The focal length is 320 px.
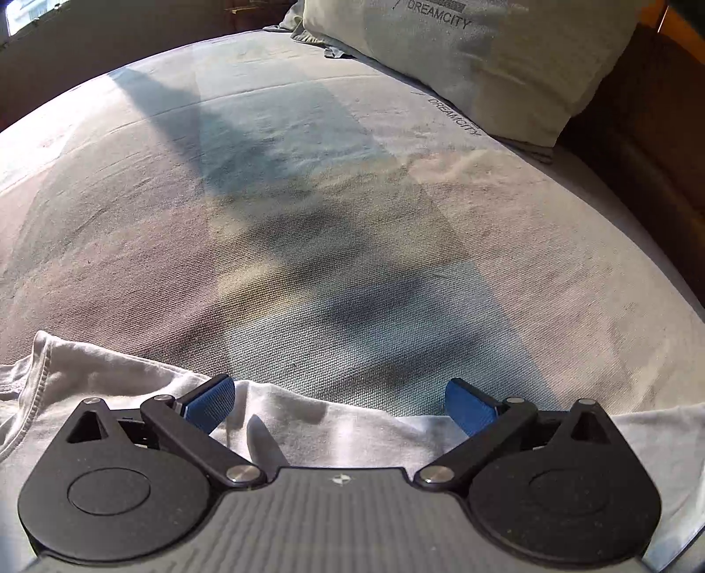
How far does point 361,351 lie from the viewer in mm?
177

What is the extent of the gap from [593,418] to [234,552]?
0.090 metres

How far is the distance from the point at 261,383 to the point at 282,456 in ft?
0.130

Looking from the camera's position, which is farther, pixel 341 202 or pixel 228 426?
pixel 341 202

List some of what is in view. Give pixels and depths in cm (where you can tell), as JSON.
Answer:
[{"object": "collar", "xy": [39, 375]}, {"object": "shirt", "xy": [308, 427], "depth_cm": 15.0}, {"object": "striped bedsheet", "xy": [331, 211], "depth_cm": 23.5}]

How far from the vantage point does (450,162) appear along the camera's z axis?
0.284 m

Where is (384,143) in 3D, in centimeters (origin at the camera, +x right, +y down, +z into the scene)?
(4.3, -15.8, 29.7)

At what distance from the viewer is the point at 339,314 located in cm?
18.9

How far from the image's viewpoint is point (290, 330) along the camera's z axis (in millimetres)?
181

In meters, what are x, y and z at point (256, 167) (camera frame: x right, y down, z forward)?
(-0.074, -0.119, 0.265)

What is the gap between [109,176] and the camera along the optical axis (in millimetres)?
265

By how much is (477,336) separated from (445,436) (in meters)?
0.066

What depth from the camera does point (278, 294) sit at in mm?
193

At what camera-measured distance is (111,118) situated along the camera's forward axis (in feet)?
1.219

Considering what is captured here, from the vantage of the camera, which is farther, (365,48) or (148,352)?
(365,48)

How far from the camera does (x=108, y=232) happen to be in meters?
0.218

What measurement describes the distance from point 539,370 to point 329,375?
0.423 feet

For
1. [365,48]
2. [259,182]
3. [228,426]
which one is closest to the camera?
[228,426]
